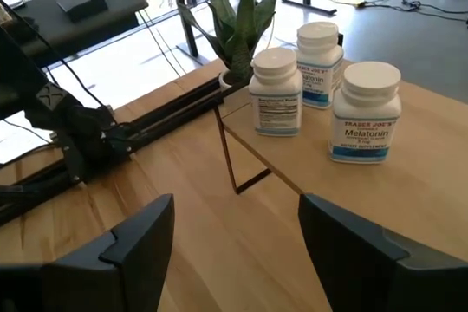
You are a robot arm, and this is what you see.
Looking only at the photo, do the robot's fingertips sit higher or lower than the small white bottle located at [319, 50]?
In the photo, the robot's fingertips appear lower than the small white bottle located at [319, 50].
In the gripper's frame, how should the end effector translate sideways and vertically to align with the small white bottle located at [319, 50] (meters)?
The gripper should go 0.092 meters to the right and 0.057 meters up.
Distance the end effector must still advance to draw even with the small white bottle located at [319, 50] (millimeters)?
199 millimeters more.
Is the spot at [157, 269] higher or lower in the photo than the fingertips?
The spot at [157, 269] is lower in the photo.
